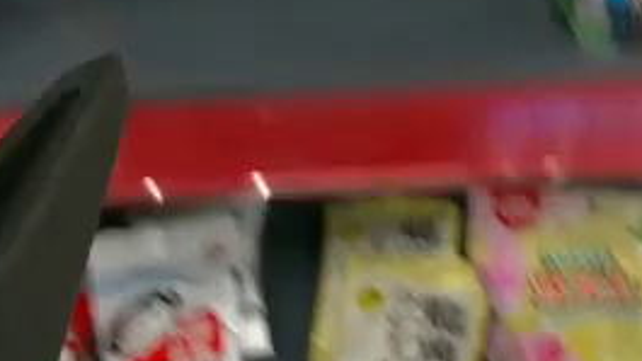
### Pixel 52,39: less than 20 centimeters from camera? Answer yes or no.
no

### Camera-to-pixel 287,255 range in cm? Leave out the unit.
82.9

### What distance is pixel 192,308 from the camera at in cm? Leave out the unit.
74.6

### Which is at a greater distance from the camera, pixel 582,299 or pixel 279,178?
pixel 582,299

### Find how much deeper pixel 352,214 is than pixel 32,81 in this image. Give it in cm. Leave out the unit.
46.5

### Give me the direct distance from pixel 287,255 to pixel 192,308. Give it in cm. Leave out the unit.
12.4

